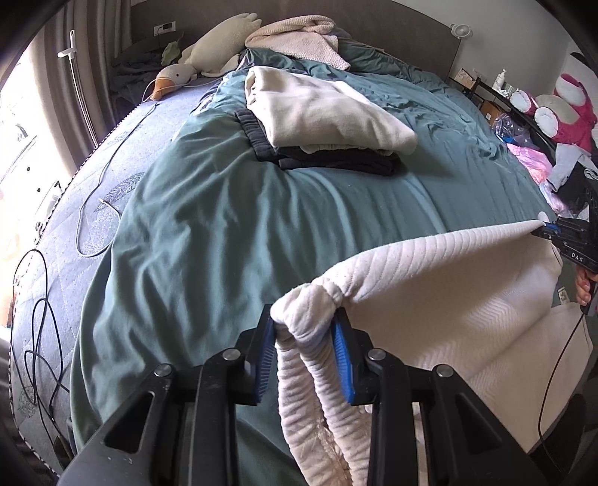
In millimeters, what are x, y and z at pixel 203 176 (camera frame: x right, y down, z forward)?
(-123, -93, 258)

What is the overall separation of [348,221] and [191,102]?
29.65 inches

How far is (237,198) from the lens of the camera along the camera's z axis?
0.255 metres

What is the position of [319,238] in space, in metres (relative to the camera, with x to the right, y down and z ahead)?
(0.020, -0.013, 0.258)

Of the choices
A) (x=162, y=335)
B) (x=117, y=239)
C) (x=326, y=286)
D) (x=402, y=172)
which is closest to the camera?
(x=326, y=286)

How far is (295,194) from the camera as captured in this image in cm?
28.7

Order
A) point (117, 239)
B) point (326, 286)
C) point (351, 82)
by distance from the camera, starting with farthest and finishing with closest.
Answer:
point (351, 82) → point (117, 239) → point (326, 286)

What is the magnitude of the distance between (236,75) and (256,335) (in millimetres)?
784

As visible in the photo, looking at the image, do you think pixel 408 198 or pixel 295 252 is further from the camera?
pixel 408 198

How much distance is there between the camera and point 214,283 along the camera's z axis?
19.6 centimetres

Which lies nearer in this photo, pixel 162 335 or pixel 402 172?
pixel 162 335

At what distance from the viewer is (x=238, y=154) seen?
0.309 meters

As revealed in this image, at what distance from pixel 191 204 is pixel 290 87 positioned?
0.282 m

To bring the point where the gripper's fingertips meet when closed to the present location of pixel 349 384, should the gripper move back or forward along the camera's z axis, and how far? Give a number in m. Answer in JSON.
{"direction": "back", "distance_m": 0.066}

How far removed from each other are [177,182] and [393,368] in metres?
0.286

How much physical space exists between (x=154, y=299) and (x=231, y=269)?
0.079m

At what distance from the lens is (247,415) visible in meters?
0.145

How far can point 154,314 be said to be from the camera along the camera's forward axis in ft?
0.529

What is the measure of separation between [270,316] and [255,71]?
44.1 cm

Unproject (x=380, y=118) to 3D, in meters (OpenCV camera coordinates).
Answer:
(0.137, -0.229, 0.335)

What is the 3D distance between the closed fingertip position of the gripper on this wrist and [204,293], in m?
0.105

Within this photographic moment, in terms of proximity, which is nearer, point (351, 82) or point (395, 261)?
point (395, 261)

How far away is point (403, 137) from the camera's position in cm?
33.0

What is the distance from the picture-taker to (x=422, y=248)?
4.71 inches

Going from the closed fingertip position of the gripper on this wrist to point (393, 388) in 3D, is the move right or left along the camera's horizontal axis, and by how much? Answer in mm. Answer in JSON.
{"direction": "right", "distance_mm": 28}

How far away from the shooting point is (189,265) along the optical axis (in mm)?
197

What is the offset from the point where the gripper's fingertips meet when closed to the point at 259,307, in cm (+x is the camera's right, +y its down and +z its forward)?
(-3.6, 1.5, 6.2)
